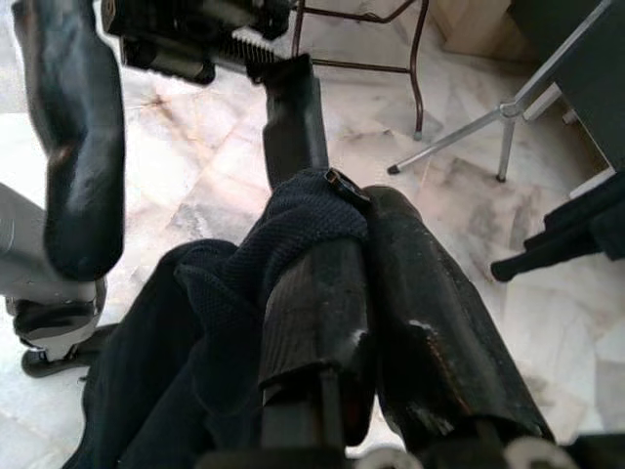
Let me know the depth of the surface at (574, 322). Tell me briefly.
Answer:
Approximately 1.140m.
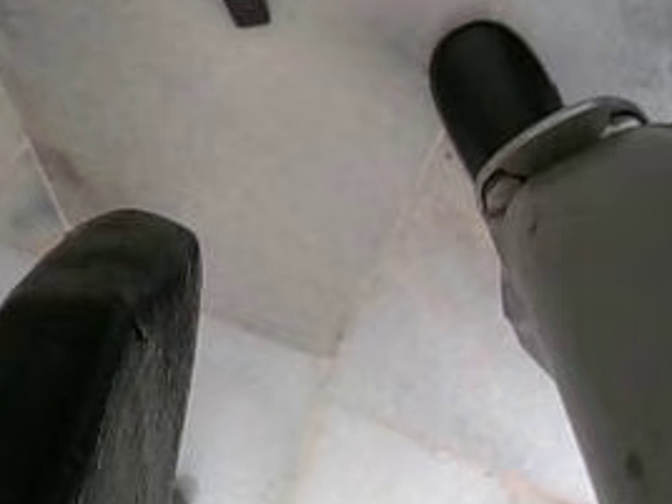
Let me know the depth of the surface at (26, 304). Tell me briefly.
Answer:
Approximately 0.077m.
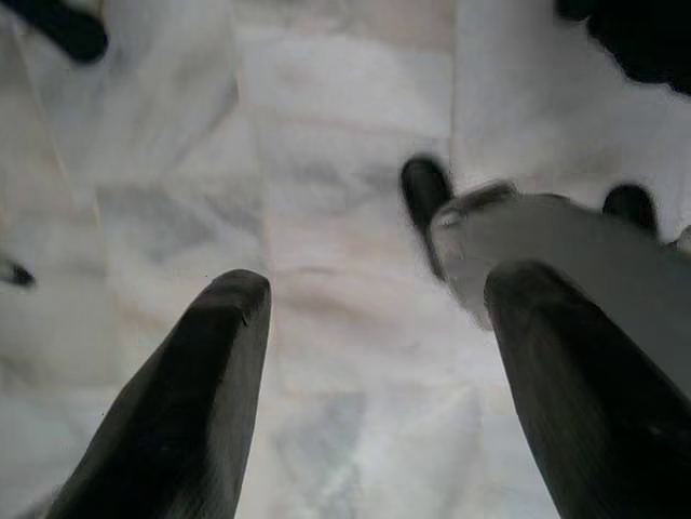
Let me know the depth of the surface at (555, 323). Tell me briefly.
Answer:
Approximately 0.073m.
